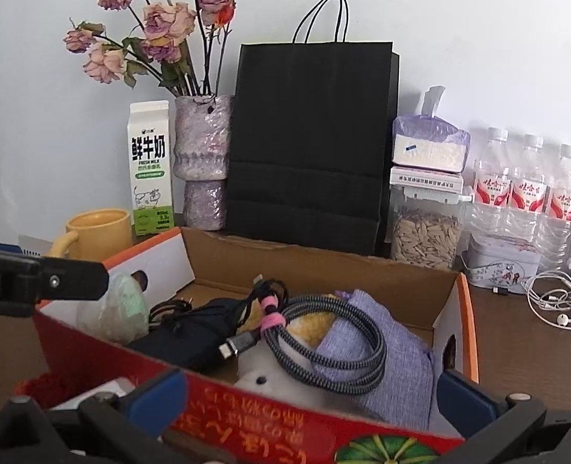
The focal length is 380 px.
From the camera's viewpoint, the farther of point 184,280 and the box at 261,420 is point 184,280.
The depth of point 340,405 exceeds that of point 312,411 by 0.043 m.
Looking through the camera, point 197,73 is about 0.659 m away.
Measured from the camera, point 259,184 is 0.611 m away.
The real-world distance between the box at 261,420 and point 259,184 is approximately 0.458 m.
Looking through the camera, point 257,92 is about 0.577 m away.
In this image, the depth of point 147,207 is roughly 0.637 m.
